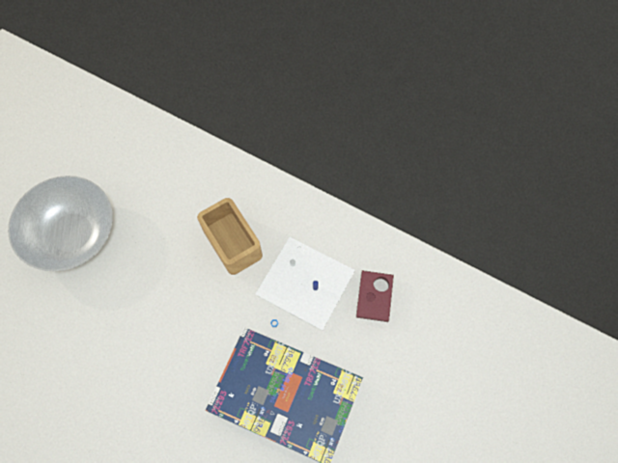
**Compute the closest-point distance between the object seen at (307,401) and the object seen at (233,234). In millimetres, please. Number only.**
102

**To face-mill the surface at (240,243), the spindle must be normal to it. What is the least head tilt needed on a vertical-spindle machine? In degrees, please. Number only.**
0

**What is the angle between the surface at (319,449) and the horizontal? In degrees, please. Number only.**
0

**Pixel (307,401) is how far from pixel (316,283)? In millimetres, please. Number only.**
194

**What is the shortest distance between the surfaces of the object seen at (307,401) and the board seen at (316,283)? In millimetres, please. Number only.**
49

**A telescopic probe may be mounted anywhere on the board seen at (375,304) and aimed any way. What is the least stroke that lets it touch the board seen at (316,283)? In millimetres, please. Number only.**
12

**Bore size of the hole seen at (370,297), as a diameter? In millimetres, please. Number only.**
16

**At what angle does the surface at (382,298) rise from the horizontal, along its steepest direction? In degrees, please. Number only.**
0

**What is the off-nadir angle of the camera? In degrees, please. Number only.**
22

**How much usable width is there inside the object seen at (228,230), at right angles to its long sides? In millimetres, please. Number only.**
53

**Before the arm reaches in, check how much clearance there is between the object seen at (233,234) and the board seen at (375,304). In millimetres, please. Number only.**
179

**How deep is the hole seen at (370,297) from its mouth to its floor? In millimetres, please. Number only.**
4

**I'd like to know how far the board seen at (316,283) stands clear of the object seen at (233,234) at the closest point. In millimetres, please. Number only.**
26

